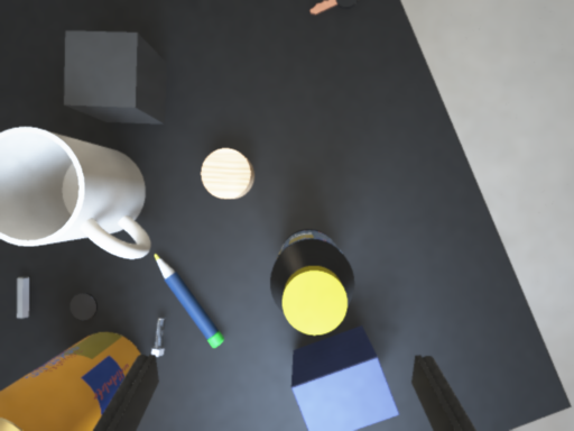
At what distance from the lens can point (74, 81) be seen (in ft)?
0.774

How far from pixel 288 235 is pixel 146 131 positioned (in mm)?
148

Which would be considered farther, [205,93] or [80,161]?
[205,93]

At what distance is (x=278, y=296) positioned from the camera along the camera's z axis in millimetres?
187

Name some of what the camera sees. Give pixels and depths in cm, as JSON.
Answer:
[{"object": "cube", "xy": [114, 76], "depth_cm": 23.5}, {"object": "bolt", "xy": [159, 338], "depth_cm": 28.6}, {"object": "block", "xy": [341, 383], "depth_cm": 22.9}, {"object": "cylinder", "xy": [228, 174], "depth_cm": 26.3}, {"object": "can", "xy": [68, 386], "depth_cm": 21.6}, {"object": "bottle", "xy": [313, 285], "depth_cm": 15.8}]

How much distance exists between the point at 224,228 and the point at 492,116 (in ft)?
3.583

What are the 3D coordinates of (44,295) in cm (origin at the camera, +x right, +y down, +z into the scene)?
(-21.1, 7.0, 29.6)

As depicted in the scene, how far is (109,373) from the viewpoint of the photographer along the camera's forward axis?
0.247 m

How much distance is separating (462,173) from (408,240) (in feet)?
0.228

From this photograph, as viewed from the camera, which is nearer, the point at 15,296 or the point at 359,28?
the point at 359,28

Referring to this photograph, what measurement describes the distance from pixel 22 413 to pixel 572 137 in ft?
4.573

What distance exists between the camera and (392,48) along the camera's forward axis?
0.903 ft

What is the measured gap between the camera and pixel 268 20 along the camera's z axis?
27.9cm

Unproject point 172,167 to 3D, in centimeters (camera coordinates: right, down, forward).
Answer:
(-9.7, -4.0, 28.7)

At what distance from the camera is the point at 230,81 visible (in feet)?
0.925

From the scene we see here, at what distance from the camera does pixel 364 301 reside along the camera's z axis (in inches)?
11.19

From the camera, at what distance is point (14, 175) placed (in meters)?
0.237

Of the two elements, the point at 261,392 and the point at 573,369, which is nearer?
the point at 261,392
